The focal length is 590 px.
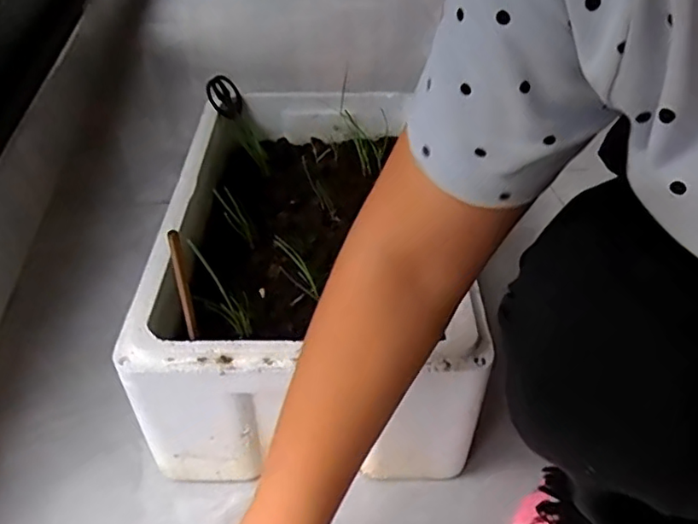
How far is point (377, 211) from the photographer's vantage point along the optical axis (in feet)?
1.101

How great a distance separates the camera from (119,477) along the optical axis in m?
0.570

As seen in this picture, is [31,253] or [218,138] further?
[31,253]

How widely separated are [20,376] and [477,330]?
517mm

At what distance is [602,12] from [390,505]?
1.515ft

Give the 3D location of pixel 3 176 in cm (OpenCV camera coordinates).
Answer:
(-45.0, -11.2, 77.3)

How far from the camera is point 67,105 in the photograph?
1.014m

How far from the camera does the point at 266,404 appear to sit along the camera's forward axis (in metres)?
0.487

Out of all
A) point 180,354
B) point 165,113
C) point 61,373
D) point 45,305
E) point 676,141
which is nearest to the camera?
point 676,141

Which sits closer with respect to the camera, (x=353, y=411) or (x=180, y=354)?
(x=353, y=411)

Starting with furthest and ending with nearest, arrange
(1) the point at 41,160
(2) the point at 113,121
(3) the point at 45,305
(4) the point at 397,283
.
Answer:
(2) the point at 113,121 > (1) the point at 41,160 > (3) the point at 45,305 > (4) the point at 397,283

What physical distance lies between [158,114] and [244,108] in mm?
699

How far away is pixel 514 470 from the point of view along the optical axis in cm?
56.7

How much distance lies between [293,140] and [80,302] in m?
0.351

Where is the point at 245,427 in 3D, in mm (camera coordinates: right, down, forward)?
(-88, 141, 503)

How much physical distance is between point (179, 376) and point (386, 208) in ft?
0.747

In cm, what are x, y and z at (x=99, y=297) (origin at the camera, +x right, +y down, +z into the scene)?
(-32.6, 4.6, 77.5)

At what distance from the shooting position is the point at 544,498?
50.2 centimetres

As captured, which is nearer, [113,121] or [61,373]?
[61,373]

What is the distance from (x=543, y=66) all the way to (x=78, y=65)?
3.431ft

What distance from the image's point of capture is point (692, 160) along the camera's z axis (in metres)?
0.194

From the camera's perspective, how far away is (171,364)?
0.454m

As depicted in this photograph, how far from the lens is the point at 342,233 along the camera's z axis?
2.190 ft
